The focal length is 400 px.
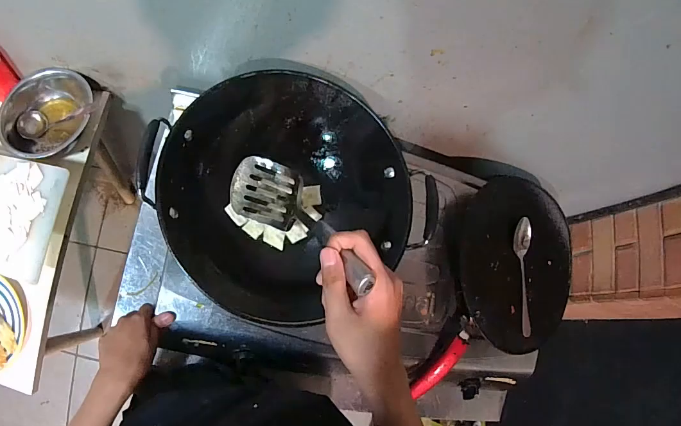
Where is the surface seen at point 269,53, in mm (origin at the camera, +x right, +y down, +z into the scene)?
(-90, -226, 523)

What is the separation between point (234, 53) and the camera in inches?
20.90

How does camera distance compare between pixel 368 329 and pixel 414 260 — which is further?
pixel 414 260

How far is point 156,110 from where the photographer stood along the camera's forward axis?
0.697 m

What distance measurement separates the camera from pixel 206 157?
0.460m

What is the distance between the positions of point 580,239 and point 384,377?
0.771 meters

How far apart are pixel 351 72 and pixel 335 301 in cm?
35.5

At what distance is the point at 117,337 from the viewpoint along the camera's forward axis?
40.6 cm

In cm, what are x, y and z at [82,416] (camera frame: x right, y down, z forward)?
(-27.1, 22.5, 32.2)

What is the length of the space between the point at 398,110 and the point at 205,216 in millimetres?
348

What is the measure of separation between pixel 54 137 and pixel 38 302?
12.22 inches

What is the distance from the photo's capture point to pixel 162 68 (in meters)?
0.571

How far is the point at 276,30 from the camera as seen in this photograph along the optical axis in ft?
1.553

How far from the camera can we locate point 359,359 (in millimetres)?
320

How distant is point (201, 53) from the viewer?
536 mm

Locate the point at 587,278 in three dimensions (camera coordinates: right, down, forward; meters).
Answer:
(0.614, 0.136, 0.815)

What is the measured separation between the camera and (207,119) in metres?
0.455

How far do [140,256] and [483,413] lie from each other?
0.760 m

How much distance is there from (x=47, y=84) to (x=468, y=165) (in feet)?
2.589
